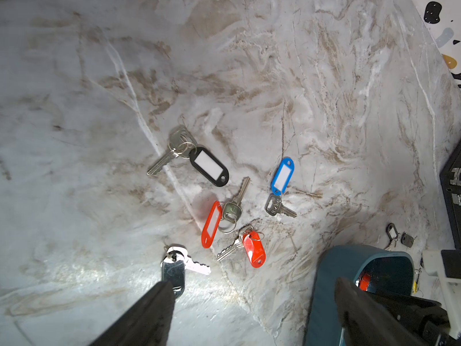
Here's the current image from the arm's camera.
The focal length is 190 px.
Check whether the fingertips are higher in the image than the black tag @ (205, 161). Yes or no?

No

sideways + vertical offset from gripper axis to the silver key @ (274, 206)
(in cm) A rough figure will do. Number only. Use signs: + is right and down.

2, 5

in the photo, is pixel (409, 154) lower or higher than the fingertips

Higher

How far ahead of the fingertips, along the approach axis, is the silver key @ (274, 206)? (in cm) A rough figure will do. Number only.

15

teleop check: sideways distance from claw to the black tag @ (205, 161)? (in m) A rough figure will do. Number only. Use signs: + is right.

-0.05

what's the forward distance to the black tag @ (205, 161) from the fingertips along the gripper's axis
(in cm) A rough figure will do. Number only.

12

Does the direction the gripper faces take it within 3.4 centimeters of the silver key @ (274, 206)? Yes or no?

No

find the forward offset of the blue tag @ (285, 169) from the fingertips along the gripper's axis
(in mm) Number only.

165

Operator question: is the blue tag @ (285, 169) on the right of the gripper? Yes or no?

Yes

